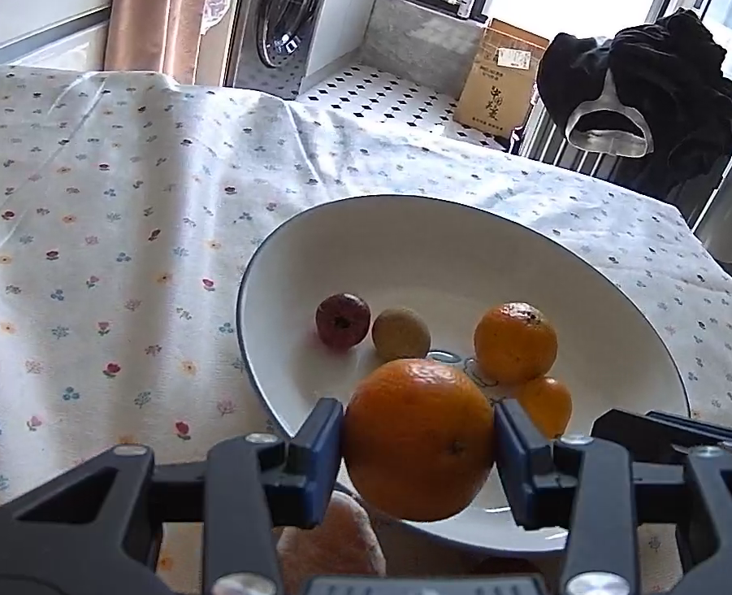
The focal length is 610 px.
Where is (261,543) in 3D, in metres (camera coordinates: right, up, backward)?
(-0.014, -0.031, -0.071)

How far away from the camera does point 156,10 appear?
1066mm

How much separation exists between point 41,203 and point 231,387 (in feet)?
0.538

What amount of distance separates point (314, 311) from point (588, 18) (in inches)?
109.48

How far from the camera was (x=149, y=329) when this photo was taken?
0.255m

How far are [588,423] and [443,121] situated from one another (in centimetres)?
235.2

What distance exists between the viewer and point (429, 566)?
8.17 inches

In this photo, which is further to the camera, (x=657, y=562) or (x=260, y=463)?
(x=657, y=562)

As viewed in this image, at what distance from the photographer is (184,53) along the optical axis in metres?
1.230

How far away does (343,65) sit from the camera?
2.637m

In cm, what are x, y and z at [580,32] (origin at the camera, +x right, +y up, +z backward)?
(99.6, 125.1, -252.5)

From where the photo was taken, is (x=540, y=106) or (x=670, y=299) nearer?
(x=670, y=299)

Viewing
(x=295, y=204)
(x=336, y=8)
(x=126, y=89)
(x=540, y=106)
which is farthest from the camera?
(x=336, y=8)

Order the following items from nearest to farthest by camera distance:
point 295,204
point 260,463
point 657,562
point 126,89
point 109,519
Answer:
point 109,519, point 260,463, point 657,562, point 295,204, point 126,89

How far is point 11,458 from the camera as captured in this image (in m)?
0.184

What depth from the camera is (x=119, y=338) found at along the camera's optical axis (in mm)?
253

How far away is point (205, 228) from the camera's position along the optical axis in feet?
1.052

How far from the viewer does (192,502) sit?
9.2cm

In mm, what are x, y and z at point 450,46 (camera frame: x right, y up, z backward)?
(387, 1190, -2679)

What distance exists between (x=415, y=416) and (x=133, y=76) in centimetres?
42.9

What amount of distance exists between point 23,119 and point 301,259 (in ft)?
0.828

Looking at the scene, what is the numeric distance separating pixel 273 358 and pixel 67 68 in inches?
39.22

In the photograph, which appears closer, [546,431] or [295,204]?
[546,431]
